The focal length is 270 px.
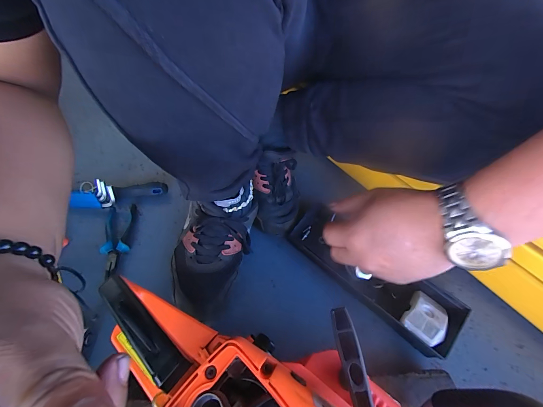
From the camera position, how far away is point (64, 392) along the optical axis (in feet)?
0.285

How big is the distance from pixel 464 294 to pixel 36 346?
54.6cm

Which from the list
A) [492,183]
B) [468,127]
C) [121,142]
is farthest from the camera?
[121,142]

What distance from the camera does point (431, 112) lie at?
28.3 cm

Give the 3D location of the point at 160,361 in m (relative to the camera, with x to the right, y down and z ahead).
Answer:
(-0.095, 0.135, 0.232)

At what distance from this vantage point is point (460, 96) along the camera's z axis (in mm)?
261

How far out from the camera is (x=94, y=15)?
0.129 metres

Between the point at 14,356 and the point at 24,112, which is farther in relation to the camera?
the point at 24,112

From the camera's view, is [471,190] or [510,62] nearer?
[471,190]

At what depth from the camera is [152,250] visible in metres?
0.490

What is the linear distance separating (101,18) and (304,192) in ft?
1.443

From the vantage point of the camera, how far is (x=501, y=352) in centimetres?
40.1

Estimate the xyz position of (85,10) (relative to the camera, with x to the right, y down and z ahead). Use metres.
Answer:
(-0.087, -0.091, 0.128)

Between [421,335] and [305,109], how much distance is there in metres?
0.350

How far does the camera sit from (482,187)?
200 mm

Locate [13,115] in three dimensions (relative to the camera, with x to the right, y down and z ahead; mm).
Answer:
(-205, -70, 216)

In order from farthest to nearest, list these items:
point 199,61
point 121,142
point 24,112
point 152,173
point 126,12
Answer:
point 121,142, point 152,173, point 24,112, point 199,61, point 126,12

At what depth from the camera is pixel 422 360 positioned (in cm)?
39.3

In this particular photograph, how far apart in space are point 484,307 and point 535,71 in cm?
36.2

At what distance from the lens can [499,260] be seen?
0.201 m

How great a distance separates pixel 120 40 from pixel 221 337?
313 mm

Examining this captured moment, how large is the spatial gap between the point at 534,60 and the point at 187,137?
0.307 meters

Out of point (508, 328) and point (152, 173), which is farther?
point (152, 173)
